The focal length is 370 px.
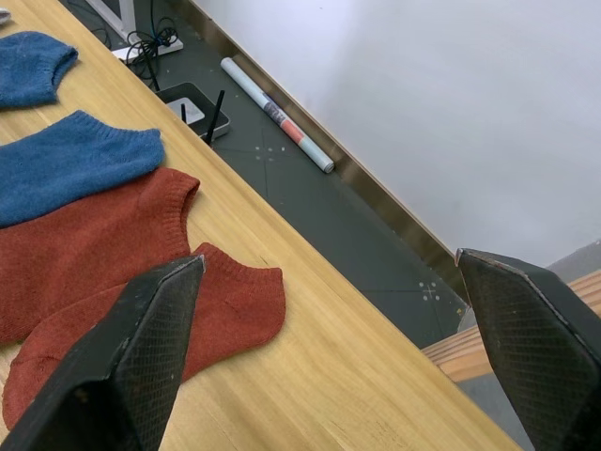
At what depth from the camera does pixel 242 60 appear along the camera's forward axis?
1.369 m

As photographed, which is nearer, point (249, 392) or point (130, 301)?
point (130, 301)

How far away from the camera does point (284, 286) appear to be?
0.290m

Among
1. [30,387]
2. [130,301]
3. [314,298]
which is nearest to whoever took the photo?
[130,301]

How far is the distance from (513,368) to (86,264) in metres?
0.261

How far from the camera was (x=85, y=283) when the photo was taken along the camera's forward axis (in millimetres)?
246

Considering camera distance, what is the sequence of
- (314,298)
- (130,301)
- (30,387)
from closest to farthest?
(130,301), (30,387), (314,298)

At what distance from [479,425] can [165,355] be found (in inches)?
11.54

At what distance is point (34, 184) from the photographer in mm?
278

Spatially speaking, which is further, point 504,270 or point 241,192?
point 241,192

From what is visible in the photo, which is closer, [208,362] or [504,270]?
[504,270]

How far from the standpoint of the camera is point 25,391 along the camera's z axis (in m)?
0.197

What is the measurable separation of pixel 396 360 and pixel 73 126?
33.4 cm

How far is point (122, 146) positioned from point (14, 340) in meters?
0.173

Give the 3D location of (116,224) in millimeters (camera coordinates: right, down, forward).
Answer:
(-139, 0, 277)

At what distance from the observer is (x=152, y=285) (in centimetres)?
7.5

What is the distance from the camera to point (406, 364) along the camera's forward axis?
11.30 inches

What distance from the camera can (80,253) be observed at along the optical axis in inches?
10.11

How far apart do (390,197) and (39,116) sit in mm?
1042

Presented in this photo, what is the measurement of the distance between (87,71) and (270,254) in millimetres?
271

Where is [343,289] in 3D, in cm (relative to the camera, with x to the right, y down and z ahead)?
(3.5, 5.4, 30.3)

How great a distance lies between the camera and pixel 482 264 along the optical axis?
0.093 metres

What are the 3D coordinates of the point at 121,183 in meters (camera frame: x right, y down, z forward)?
(-0.147, -0.034, 0.300)
